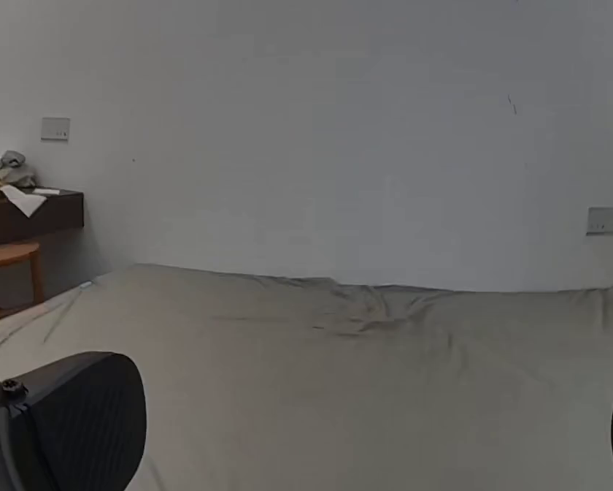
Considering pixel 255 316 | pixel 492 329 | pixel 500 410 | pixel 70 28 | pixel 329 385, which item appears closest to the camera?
pixel 500 410

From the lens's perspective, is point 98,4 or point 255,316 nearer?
point 255,316

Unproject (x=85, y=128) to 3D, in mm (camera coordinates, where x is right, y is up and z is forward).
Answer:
(-930, 429, 1542)

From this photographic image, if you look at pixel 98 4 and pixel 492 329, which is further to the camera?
pixel 98 4

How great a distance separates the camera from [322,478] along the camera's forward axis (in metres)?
0.558

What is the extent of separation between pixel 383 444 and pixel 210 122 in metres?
1.195

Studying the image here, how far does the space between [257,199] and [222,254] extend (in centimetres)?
24.4

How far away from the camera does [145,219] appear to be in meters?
1.558

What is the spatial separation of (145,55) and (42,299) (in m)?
0.970

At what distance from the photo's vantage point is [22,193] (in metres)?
1.291

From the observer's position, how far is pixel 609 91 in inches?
44.01

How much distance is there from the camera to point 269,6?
130.7 centimetres

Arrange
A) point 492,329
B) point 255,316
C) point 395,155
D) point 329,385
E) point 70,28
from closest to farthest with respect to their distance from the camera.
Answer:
point 329,385 → point 492,329 → point 255,316 → point 395,155 → point 70,28

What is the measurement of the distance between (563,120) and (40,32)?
7.316 ft

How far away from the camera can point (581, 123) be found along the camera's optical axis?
1.167 meters

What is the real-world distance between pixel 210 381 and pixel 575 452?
0.664 meters

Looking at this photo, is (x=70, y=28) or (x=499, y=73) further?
(x=70, y=28)

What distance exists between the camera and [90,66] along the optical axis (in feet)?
4.892

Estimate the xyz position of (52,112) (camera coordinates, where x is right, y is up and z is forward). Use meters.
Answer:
(-1.137, 0.503, 1.566)

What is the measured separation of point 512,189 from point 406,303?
1.722 ft

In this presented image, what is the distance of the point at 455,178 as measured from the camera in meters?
1.301

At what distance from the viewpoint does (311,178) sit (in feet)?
4.589

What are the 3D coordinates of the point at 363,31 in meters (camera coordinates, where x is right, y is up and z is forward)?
(0.179, 0.717, 1.262)
